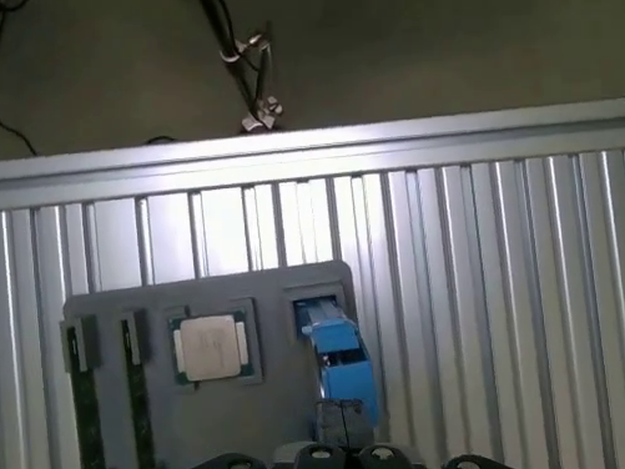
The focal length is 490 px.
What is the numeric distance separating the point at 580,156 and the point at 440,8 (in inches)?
39.40

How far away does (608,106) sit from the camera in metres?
0.362

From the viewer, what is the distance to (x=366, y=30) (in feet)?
3.958

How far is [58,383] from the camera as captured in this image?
1.142 ft

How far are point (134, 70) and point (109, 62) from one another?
0.214 feet

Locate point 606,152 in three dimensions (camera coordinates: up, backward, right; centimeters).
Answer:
(6.0, -36.3, 21.7)

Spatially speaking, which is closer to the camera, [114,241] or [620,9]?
[114,241]

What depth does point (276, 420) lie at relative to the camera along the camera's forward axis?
1.122 ft

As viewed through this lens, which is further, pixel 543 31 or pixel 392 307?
pixel 543 31

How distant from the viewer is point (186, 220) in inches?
13.95

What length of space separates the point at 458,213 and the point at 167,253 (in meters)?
0.213

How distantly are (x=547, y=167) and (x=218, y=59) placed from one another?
99.9cm

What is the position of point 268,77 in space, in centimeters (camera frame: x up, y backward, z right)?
(38.4, -119.3, -10.7)

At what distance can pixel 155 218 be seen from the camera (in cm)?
35.4

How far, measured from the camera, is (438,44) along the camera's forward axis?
3.973 ft

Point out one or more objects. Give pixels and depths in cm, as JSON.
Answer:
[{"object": "holder", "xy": [276, 292], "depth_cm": 34.5}, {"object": "disk", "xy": [337, 359], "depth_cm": 19.7}]

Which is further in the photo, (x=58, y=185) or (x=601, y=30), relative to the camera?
(x=601, y=30)

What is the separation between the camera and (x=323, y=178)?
0.359 meters
